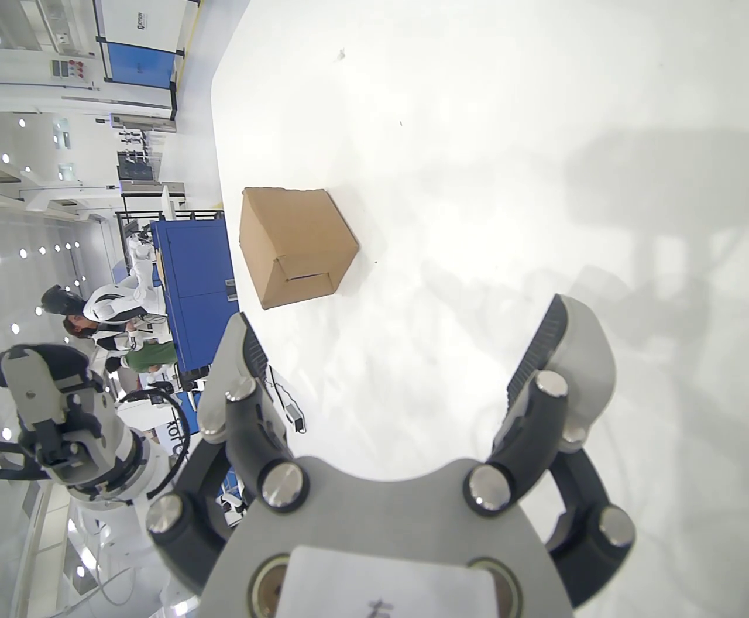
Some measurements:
Q1. gripper aperture needed for the carton located at column 295, row 246 (centimeters)? A rough figure will do. Format: JSON
A1. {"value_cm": 11}

Q2. what depth is the table located at column 468, row 117 at
Report lengths in centimeters. A rough figure will do. Format: JSON
A2. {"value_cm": 16}

Q3. Distance of the table located at column 468, row 117 relative to the carton located at column 295, row 246 (centimeters)? A rough figure will do. Format: JSON
A3. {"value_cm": 15}

